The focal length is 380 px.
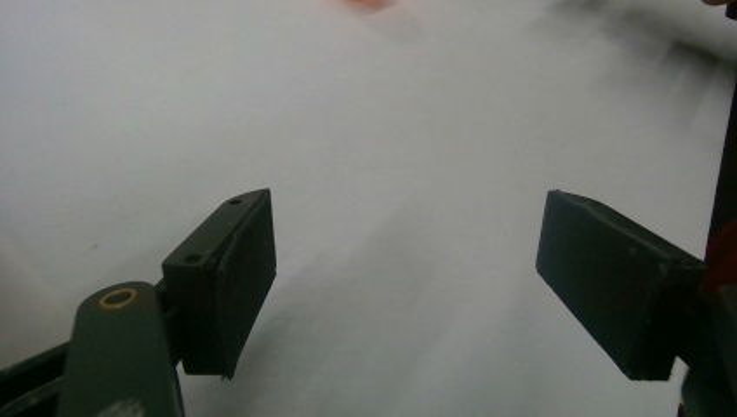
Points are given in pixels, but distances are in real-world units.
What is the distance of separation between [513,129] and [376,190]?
0.094 meters

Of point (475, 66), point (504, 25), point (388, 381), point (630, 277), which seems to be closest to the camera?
point (630, 277)

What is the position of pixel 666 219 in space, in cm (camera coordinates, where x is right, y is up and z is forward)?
(15.4, -0.6, 19.3)

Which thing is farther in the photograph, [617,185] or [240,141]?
[617,185]

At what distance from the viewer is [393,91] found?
198 millimetres

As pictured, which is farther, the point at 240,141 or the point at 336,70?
the point at 336,70

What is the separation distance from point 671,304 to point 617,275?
0.034 feet

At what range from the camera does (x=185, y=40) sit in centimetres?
18.2

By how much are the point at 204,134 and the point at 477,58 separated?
0.169m

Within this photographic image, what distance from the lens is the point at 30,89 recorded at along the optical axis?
0.484 ft

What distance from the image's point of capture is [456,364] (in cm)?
12.7

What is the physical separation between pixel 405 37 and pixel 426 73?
0.034 metres

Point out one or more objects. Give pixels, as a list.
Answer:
- ball [364,6]

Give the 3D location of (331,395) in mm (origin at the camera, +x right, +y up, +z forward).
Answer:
(-11, -56, 113)

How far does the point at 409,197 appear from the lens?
0.162 m

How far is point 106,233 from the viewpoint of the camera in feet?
0.407

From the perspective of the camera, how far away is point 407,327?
0.130 m

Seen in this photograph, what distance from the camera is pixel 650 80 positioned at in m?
0.272
